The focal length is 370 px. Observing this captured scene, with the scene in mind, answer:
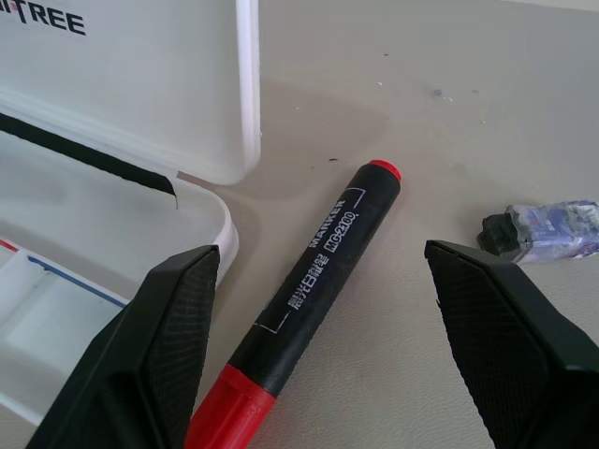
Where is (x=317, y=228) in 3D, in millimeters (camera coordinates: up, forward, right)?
(-1, 153, 10)

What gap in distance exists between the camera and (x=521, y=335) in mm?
64

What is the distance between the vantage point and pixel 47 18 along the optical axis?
135 mm

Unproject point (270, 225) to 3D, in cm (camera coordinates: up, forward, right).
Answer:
(0.0, 15.5, -1.0)

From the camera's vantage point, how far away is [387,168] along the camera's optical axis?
0.526 feet

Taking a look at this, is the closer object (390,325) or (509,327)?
(509,327)

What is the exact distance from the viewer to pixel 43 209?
6.40 inches

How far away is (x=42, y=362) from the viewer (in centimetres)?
12.9

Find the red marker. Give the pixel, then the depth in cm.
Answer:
(299, 301), 12.8 cm

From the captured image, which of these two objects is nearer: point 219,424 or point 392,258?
point 219,424

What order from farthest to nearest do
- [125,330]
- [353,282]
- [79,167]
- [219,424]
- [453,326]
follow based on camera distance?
1. [79,167]
2. [353,282]
3. [219,424]
4. [453,326]
5. [125,330]

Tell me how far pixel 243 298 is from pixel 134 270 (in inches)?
1.81

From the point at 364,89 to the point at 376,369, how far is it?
0.145m

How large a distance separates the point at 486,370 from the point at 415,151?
122 millimetres

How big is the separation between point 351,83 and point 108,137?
12.8 centimetres

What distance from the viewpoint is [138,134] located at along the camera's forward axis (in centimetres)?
15.5

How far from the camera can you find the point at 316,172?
169 millimetres

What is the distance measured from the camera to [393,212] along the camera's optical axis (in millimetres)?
156
